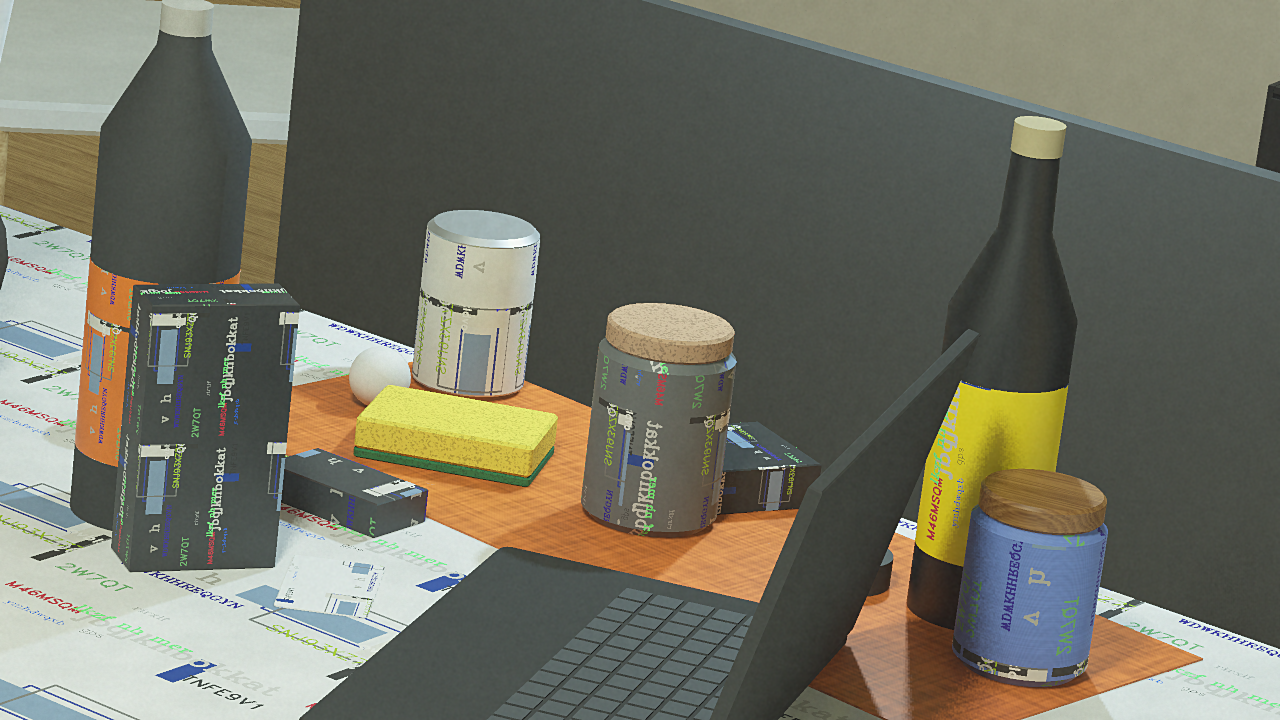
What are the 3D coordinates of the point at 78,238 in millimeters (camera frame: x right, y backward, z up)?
(-396, -3272, 86)

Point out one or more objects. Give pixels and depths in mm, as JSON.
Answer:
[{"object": "jar", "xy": [1031, 578], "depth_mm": 2621}, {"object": "laptop", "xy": [656, 630], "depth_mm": 2632}]

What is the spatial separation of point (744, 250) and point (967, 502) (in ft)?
2.291

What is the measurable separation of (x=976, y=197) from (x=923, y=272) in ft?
0.239

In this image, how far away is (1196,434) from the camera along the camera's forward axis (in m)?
3.167

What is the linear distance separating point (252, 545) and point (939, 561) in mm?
401

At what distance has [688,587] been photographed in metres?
2.704

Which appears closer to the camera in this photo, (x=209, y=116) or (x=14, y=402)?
(x=209, y=116)

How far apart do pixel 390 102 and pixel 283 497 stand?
2.609 ft

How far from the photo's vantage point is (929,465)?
2718 millimetres

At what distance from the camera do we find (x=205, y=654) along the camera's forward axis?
2.554 m

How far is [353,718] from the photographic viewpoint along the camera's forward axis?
2457 millimetres

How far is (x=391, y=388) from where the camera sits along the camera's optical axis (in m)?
2.944

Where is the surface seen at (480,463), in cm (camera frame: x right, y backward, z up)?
(-9.9, -287.5, -6.4)

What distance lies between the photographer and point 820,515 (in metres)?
2.347

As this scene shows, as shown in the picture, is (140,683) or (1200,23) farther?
(1200,23)

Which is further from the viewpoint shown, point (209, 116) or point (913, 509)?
point (913, 509)

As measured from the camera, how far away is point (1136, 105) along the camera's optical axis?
6.322 m
